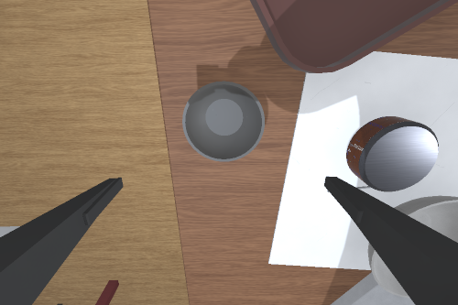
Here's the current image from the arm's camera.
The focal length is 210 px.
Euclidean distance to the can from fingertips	21.3 cm
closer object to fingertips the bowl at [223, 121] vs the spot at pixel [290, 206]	the bowl at [223, 121]
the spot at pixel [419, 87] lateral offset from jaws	right: 22.1 cm
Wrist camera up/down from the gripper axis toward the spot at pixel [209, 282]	down
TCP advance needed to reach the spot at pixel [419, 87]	14.3 cm
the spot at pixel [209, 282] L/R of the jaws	left
